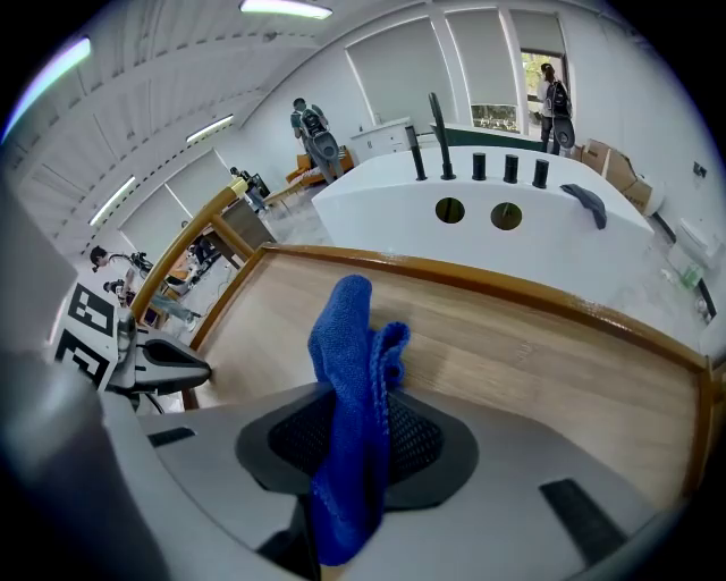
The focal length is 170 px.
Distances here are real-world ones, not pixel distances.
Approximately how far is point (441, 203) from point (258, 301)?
0.65 m

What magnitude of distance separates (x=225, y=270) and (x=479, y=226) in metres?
3.31

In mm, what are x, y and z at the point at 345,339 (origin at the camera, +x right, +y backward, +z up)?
(-9, -100, -23)

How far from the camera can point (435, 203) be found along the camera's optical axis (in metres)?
0.55

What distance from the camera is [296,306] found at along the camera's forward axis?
0.18m

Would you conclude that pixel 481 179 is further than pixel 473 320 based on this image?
Yes

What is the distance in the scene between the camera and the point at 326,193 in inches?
31.75

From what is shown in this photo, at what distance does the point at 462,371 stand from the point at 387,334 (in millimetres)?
53

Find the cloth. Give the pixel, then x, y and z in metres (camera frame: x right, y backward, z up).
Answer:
(349,339), at (-0.006, -0.100, -0.023)

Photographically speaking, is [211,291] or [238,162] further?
[238,162]

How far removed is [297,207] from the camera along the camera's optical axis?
114.25 inches

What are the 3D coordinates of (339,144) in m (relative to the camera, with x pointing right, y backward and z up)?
(-0.406, -2.748, 3.141)

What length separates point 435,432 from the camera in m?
0.05

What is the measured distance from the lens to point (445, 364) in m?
0.10

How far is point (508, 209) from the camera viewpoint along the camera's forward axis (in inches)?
16.48

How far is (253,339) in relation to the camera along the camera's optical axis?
185 mm

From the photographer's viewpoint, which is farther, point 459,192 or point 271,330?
point 459,192

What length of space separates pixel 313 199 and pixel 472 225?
2.531ft
